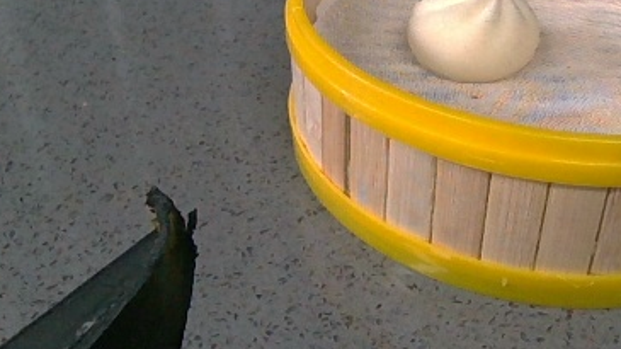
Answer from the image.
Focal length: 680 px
I need the distance from the fingertips to the white pleated bun @ column 473, row 31. (Unit: inches) Round it. Answer in a sentence.
It measures 7 inches.

Please say distance from gripper finger tip until the yellow-rimmed wooden steamer basket @ column 546, row 194. (Unit: inches) Round it. Reply in plain English.
Around 4 inches to the yellow-rimmed wooden steamer basket @ column 546, row 194.

